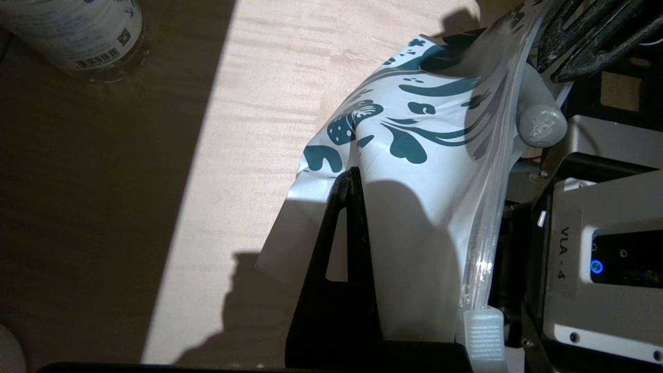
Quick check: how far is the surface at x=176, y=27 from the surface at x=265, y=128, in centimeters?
roughly 10.7 centimeters
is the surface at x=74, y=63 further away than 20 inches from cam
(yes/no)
no
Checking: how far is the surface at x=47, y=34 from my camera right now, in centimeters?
roughly 18.8 centimeters
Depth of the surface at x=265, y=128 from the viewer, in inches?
roughly 9.9 inches
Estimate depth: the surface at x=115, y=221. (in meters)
roughly 0.225 meters
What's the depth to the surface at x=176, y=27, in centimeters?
roughly 25.9 centimeters
